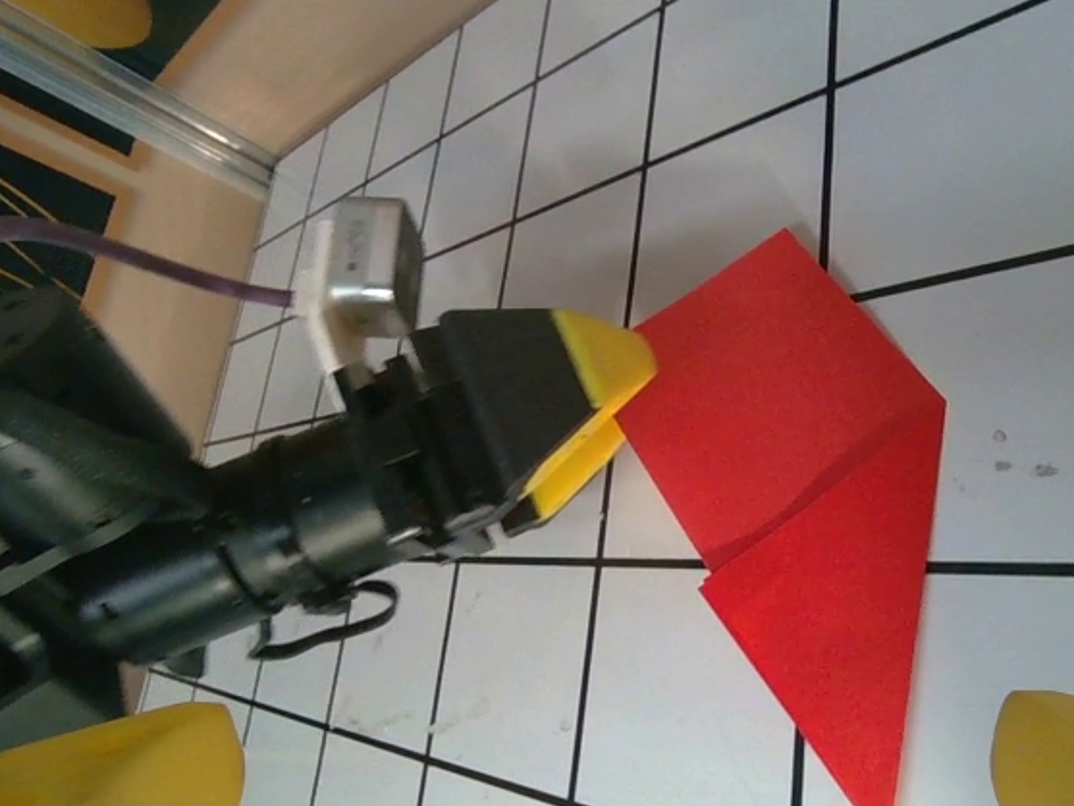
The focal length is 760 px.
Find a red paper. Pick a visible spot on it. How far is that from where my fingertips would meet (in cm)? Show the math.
Where the fingertips would meet: at (612, 738), depth ≈ 9.3 cm
Red paper: at (785, 430), depth ≈ 27.4 cm
Ahead = object depth - fingertip depth = 27.4 - 9.3 = 18.1 cm
Right of the fingertips ≈ 6.6 cm
Down from the fingertips ≈ -4.4 cm
Straight-line distance = √(ahead² + right² + down²) = √(18.1² + 6.6² + (-4.4)²) = 19.8 cm
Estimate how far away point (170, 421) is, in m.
0.23
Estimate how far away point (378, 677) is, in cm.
42.1
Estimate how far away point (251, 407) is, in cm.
64.2
